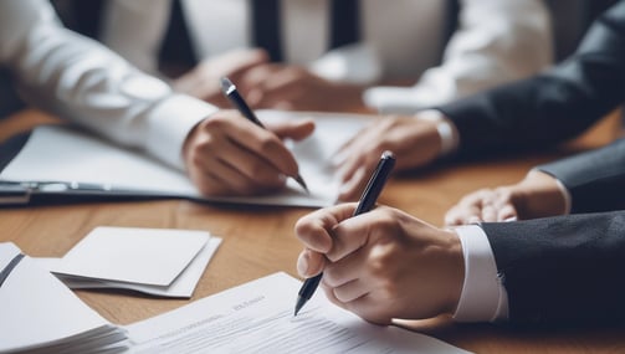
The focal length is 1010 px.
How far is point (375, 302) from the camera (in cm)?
73.2
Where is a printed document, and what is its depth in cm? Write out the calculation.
Position in the image: (272, 326)
Endpoints: (128, 326), (464, 350)
Apparent span = sqrt((464 - 128)**2 + (350 - 326)**2) = 337 px
Actual span ~ 24.3 cm
Depth = focal length * actual span / apparent span = 1010 * 24.3 / 337 = 72.8 cm
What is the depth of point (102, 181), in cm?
98.8
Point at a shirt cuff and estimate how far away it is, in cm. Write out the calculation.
Position in the image: (480, 280)
Endpoints: (472, 225), (486, 321)
Apparent span = sqrt((486 - 472)**2 + (321 - 225)**2) = 97 px
Actual span ~ 7.1 cm
Depth = focal length * actual span / apparent span = 1010 * 7.1 / 97 = 73.9 cm
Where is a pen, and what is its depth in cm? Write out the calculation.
Position in the image: (358, 210)
Endpoints: (295, 314), (393, 155)
Apparent span = sqrt((393 - 295)**2 + (314 - 155)**2) = 187 px
Actual span ~ 14.1 cm
Depth = focal length * actual span / apparent span = 1010 * 14.1 / 187 = 76.2 cm
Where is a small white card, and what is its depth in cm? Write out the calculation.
Position in the image: (137, 260)
Endpoints: (40, 263), (211, 257)
Apparent span = sqrt((211 - 40)**2 + (263 - 257)**2) = 171 px
Actual span ~ 14.0 cm
Depth = focal length * actual span / apparent span = 1010 * 14.0 / 171 = 82.7 cm
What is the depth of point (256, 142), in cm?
96.0
